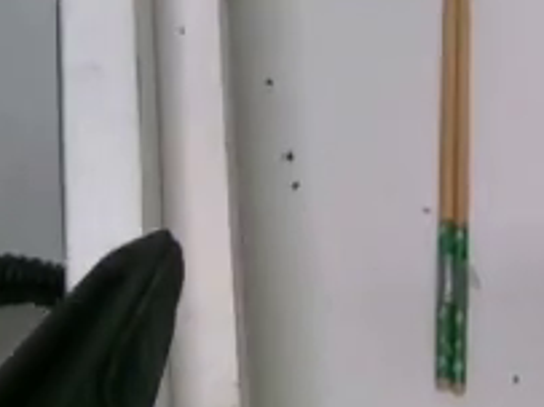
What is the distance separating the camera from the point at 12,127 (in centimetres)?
78.5

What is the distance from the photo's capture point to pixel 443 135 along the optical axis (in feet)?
1.30

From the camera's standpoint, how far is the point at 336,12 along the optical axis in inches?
16.37

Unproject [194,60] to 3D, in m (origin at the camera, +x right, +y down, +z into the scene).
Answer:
(-0.020, -0.039, 0.261)

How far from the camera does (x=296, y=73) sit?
0.41 metres

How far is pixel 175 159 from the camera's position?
252mm

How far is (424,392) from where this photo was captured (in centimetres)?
37.0

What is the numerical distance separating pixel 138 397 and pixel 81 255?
0.10 meters

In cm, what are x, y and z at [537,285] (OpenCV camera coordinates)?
(11.9, 3.7, 38.0)

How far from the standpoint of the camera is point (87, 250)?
214mm

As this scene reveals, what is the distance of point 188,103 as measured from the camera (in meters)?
0.26

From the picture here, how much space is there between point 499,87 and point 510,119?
1.6 centimetres

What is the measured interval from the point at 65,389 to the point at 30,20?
0.75 meters

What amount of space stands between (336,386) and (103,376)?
281 mm

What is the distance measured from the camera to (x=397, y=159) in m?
0.40

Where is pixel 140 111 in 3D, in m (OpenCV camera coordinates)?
(-0.030, -0.021, 0.225)
